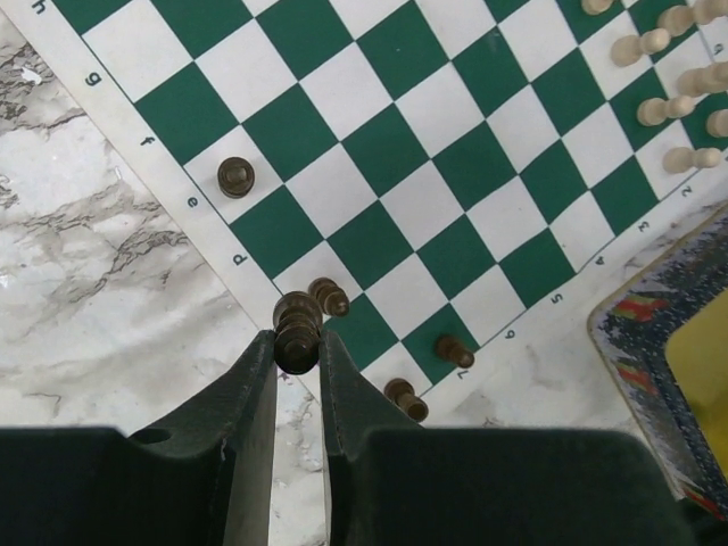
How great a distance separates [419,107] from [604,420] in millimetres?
240

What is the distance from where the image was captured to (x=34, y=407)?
23.9 centimetres

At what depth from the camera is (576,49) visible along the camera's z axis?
0.964 ft

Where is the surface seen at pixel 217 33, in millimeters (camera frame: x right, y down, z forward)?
(-72, -118, 238)

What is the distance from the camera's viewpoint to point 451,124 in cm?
27.9

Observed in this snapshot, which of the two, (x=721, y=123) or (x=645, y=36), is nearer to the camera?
(x=645, y=36)

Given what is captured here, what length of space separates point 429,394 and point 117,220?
0.201 m

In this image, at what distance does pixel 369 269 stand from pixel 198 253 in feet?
0.306

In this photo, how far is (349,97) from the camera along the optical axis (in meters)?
0.261

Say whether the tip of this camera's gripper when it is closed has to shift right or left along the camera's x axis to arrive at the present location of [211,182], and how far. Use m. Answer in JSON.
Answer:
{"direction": "left", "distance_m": 0.059}

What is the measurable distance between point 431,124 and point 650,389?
0.203m

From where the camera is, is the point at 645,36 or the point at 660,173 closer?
the point at 645,36

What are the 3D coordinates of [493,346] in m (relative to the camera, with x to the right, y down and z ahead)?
(0.078, 0.045, 0.308)

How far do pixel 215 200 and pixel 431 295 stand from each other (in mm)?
133

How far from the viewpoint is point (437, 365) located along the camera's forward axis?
0.299 m

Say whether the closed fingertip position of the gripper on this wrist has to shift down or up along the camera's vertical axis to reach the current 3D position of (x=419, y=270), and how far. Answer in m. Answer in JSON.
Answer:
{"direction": "up", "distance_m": 0.022}

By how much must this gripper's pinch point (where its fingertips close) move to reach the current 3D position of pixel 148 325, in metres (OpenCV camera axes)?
(-0.094, 0.007, 0.102)

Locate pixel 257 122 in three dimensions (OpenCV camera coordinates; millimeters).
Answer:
(-55, -77, 250)

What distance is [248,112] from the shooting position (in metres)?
0.248

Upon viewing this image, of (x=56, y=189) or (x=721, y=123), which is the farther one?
(x=721, y=123)

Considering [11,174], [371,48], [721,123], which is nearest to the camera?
[11,174]

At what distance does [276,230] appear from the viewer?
0.854 feet

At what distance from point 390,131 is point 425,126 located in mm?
20

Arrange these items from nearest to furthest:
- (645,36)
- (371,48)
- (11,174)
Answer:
(11,174), (371,48), (645,36)

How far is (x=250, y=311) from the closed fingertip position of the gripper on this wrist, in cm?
12.2

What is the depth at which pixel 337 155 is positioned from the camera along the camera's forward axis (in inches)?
10.38

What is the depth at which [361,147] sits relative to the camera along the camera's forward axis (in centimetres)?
26.7
